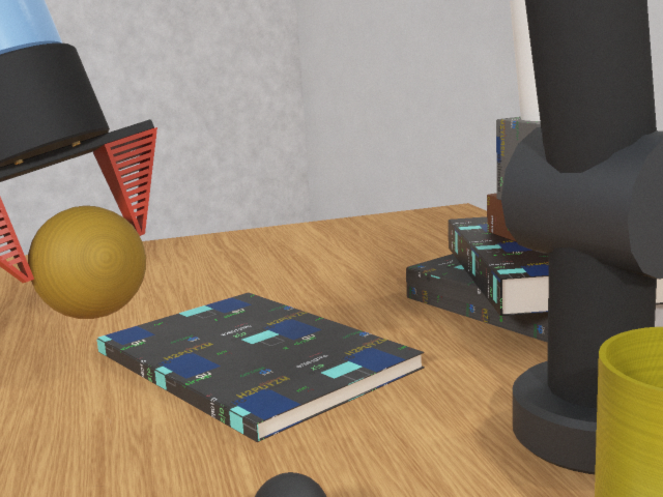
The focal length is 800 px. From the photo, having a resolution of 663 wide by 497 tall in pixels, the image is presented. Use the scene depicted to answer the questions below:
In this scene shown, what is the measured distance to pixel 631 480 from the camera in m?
0.357

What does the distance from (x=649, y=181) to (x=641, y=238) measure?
0.032m

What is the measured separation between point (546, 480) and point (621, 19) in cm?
27.0

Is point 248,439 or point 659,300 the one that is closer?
point 248,439

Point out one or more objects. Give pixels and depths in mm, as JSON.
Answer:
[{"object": "book", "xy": [259, 361], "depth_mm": 653}, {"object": "ball", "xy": [87, 262], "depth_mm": 436}]

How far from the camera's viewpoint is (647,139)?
17.55 inches

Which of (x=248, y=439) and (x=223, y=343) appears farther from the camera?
(x=223, y=343)

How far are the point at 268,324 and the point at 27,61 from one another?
37.4cm

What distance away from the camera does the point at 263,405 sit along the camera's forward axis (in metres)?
0.574

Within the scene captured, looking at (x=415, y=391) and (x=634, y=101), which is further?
(x=415, y=391)

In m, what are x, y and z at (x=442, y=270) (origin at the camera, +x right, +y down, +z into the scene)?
(0.112, 0.022, 0.805)

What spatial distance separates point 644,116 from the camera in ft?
1.471

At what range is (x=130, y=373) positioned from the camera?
682mm

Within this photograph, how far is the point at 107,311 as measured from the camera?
457 millimetres

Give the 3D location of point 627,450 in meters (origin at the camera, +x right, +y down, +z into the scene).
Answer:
(0.132, 0.090, 0.356)

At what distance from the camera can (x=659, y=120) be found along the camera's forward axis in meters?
2.628

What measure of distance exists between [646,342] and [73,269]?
0.304m

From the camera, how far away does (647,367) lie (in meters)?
0.409
